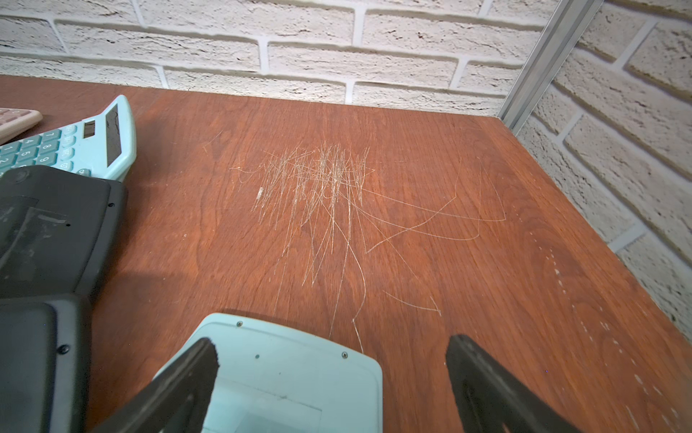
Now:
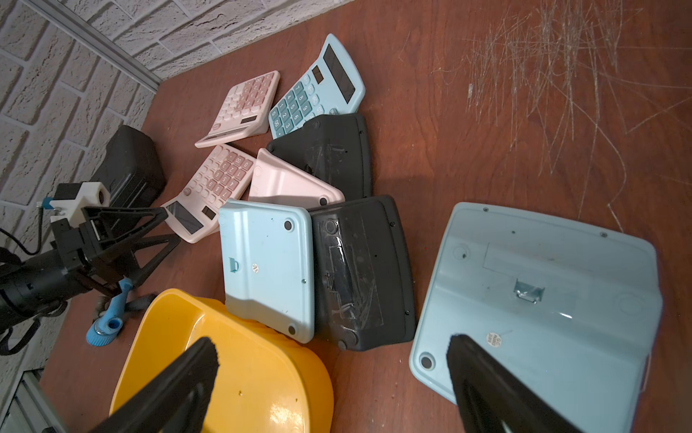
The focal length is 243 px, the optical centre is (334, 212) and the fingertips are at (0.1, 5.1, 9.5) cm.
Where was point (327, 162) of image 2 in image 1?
[12, 233]
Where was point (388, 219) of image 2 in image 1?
[58, 339]
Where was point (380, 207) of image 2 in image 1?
[45, 317]
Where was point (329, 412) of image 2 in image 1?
out of view
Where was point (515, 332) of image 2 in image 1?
out of view
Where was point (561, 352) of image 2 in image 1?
out of view
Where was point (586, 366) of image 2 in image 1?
out of view
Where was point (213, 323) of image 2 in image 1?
out of view
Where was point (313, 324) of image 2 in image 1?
out of view
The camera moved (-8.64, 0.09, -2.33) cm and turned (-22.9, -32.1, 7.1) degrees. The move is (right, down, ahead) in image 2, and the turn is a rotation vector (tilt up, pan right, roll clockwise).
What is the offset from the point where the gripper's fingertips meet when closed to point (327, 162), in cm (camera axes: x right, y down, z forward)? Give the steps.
Same point in image 1: (12, 233)
Lens distortion: small
Without the rotation = (12, 233) rotated by (22.9, 32.1, -7.1) degrees = (237, 162)
Parallax in x = 237 − 327 = -90 px
Pixels from centre = 237 − 334 = -97 px
Depth = (focal length × move right − pixels from centre × move ahead) ÷ parallax = (243 × (-8.64) − (-97) × (-2.33)) ÷ (-90) = (-2099.52 − 226.01) ÷ (-90) = -2325.53 ÷ (-90) = 25.8 cm
Right of the camera ≈ -0.7 cm
Down from the camera ≈ -5.0 cm
From the fingertips = (right, down, depth) − fingertips = (-0.7, -5.0, 25.8) − (0.1, 5.1, 9.5) = (-0.8, -10.1, 16.3) cm
Between the fingers? no
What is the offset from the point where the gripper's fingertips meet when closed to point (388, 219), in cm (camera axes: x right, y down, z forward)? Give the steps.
Same point in image 1: (58, 339)
Lens distortion: small
Without the rotation = (58, 339) rotated by (22.9, 32.1, -7.1) degrees = (280, 225)
Parallax in x = 280 − 388 = -108 px
Pixels from centre = 280 − 334 = -54 px
Depth = (focal length × move right − pixels from centre × move ahead) ÷ parallax = (243 × (-8.64) − (-54) × (-2.33)) ÷ (-108) = (-2099.52 − 125.82) ÷ (-108) = -2225.34 ÷ (-108) = 20.6 cm
Right of the camera = (x − centre x) × depth ÷ focal length = (388 − 334) × 20.6 ÷ 243 = 4.6 cm
Down from the camera = (y − centre y) × depth ÷ focal length = (219 − 212) × 20.6 ÷ 243 = 0.6 cm
From the fingertips = (right, down, depth) − fingertips = (4.6, 0.6, 20.6) − (0.1, 5.1, 9.5) = (4.5, -4.5, 11.1) cm
Between the fingers? no
